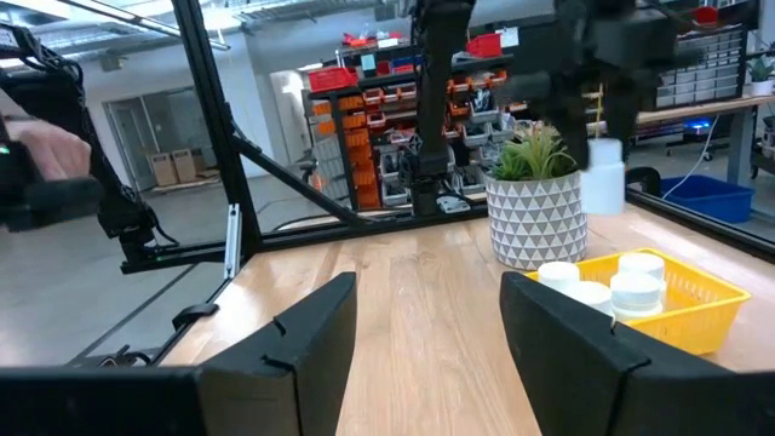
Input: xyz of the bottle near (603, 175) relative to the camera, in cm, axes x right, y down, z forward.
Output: (21.0, -4.4, 38.5)
